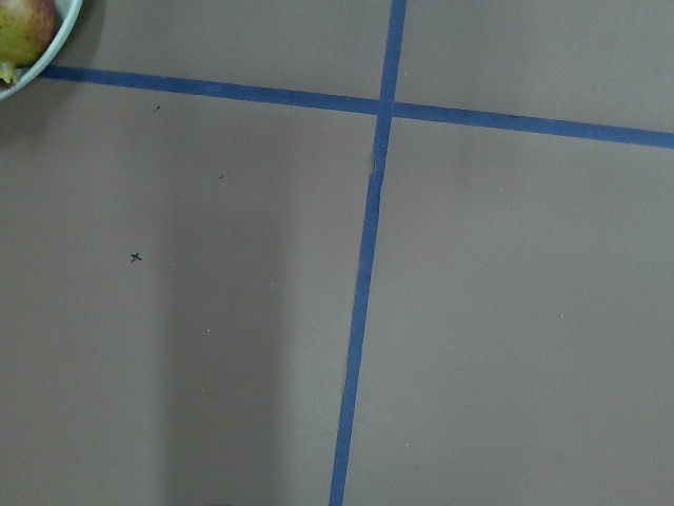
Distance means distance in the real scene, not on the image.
> Tell me the distance between the point at <187, 430> and the point at <565, 305>.
11 inches
> How much is the distance from the point at <242, 211> to the point at <565, 317>?
9 inches
> How far into the scene is the point at <565, 305>, counting from the camera?
14 inches
> Could you estimate how far the point at <565, 317> is from the camera?
14 inches
> How far is the point at <617, 131> from me, looking through this camera?
13 inches
> Tell me how far into the scene the point at <23, 443> sits, measured from the camera.
14 inches
> Next, the distance between the point at <23, 443> and the point at <617, 131>.
19 inches
